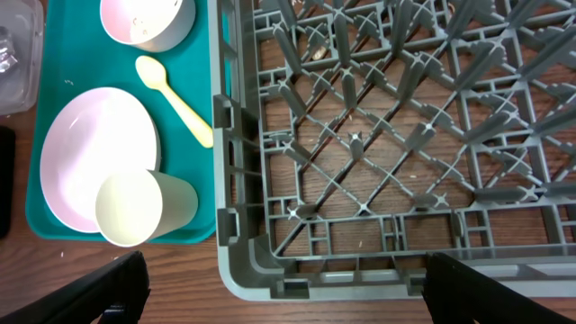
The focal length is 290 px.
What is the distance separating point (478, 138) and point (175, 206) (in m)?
0.286

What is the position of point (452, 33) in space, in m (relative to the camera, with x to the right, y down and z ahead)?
(0.161, -0.123, 0.279)

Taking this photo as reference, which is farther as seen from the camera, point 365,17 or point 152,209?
point 365,17

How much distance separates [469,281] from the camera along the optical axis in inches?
2.90

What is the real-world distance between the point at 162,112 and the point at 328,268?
27.7 cm

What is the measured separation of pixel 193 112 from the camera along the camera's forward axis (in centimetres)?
34.9

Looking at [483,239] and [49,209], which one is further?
[49,209]

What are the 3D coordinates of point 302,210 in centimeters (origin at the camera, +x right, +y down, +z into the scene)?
(1.6, 4.7, 27.6)

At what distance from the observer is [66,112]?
1.275 ft

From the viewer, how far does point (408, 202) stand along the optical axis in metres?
0.286

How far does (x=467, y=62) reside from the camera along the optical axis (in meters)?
0.288

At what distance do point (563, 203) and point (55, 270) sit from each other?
579 millimetres

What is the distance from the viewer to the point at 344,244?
295mm

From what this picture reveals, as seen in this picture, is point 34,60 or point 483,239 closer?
point 483,239

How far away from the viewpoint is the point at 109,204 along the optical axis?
0.917ft

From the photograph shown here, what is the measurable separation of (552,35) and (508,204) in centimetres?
15.4

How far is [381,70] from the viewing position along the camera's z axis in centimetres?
30.9

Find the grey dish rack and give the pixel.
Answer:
(406, 135)
